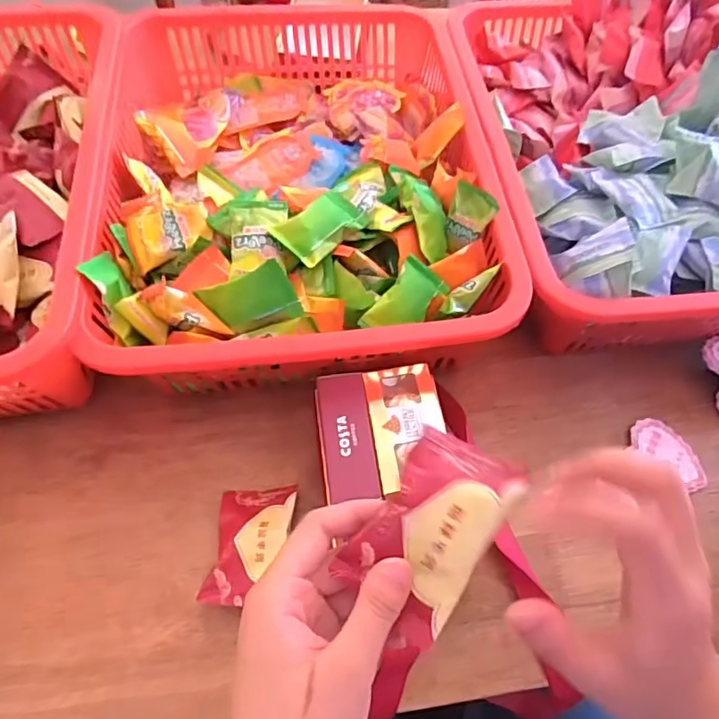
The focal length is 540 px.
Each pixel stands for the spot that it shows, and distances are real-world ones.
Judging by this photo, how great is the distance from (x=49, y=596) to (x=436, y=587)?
27.5cm

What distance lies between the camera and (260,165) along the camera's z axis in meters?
0.51

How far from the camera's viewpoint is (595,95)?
54.0cm

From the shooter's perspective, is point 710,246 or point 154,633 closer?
point 154,633

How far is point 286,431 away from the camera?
415mm

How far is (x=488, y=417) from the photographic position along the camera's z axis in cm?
42.4

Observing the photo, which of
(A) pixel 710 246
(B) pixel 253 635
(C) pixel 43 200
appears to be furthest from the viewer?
(C) pixel 43 200

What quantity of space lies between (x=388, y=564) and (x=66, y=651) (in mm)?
247

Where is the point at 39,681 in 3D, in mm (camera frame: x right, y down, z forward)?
(-191, 194, 324)

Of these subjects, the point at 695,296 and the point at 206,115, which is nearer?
the point at 695,296

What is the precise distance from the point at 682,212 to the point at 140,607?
46.6 centimetres

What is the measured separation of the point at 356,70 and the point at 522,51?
16.6 centimetres

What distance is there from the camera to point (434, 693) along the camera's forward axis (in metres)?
0.31

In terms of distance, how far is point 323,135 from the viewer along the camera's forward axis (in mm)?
536

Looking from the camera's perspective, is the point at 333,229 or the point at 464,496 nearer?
the point at 464,496

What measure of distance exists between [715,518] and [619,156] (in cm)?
28.5

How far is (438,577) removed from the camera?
0.688ft

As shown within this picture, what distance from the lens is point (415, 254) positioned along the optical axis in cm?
39.5

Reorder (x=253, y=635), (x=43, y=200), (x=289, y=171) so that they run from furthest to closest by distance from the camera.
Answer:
(x=289, y=171)
(x=43, y=200)
(x=253, y=635)

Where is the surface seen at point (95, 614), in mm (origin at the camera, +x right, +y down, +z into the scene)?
(-166, 164, 344)

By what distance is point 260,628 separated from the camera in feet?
0.66

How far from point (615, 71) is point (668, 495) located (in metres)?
0.50

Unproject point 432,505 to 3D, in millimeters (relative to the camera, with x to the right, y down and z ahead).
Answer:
(30, 59, 210)
